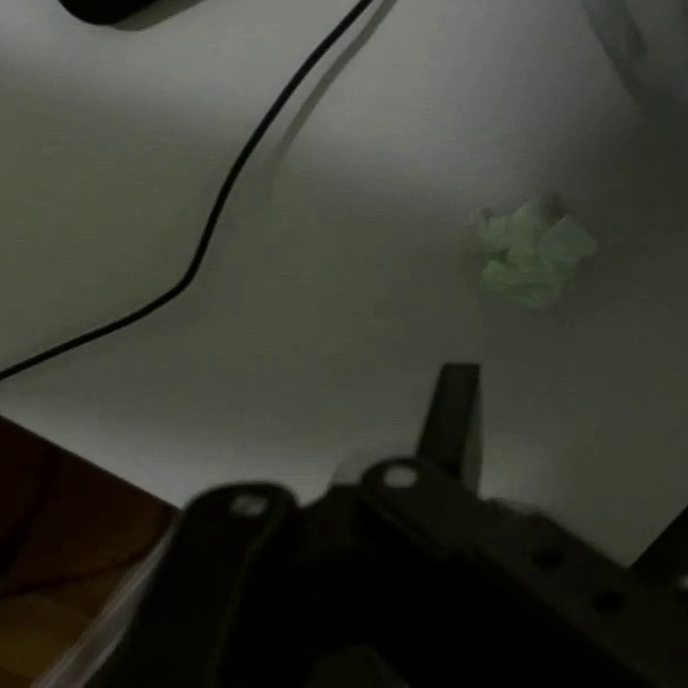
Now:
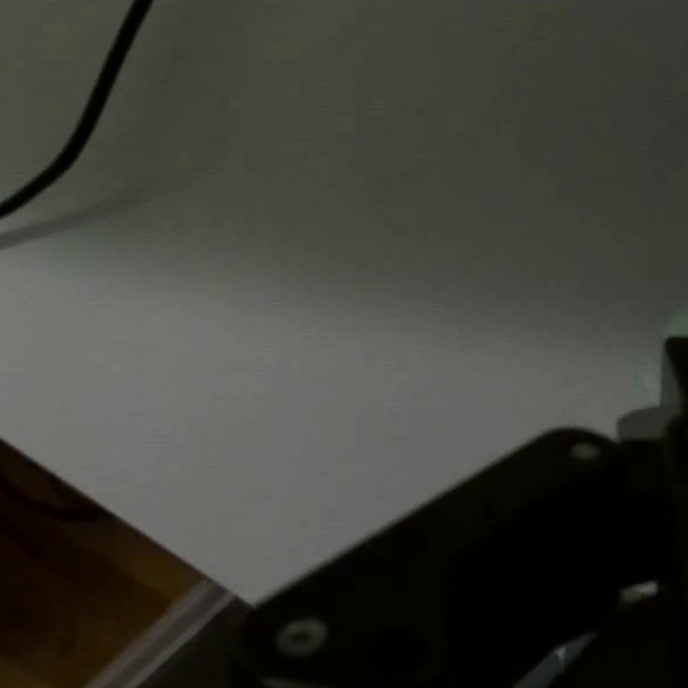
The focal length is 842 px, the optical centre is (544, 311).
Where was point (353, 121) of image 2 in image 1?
[330, 243]
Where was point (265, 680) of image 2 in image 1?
on the gripper
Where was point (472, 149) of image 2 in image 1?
[399, 252]
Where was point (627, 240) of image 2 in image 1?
[489, 291]
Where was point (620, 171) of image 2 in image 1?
[482, 254]
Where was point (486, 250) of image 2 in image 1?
[410, 307]
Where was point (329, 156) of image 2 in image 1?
[316, 265]
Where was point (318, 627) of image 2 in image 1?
on the gripper
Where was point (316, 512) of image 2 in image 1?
[313, 484]
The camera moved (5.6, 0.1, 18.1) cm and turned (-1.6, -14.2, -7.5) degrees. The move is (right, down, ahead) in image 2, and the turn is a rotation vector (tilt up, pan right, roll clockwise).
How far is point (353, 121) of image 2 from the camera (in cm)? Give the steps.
Same point in image 1: (330, 243)
Lens distortion: small
Without the rotation = (330, 243) rotated by (1.6, 14.2, 7.5) degrees = (554, 208)
Shift in x = 554 - 353 = 201 px
Pixels from centre = 554 - 544 = 10 px
Depth = (focal length * move right - pixels from centre * move ahead) / shift = (842 * 5.6 - 10 * 18.1) / 201 = (4715.2 - 181) / 201 = 4534.2 / 201 = 22.6 cm
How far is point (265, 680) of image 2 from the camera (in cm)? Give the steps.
Same point in image 1: it moves with the camera, so can't triangulate
Depth ≈ 8.0 cm
